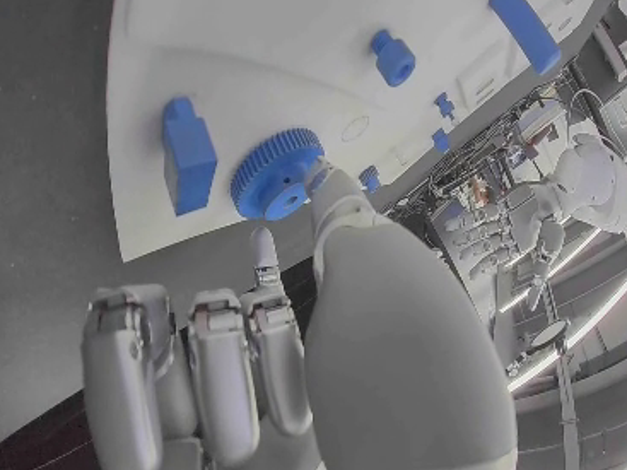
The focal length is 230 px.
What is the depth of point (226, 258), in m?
0.240
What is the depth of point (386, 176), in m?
0.332
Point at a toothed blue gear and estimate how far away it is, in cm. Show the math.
Position in the image: (269, 183)
Edges: (240, 213), (316, 137)
Apparent size = sqrt((316 - 240)^2 + (213 - 137)^2) = 107 px
Real size ≈ 5.5 cm
Depth = focal length * real size / apparent size = 230 * 5.5 / 107 = 11.8 cm
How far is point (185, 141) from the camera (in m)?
0.056
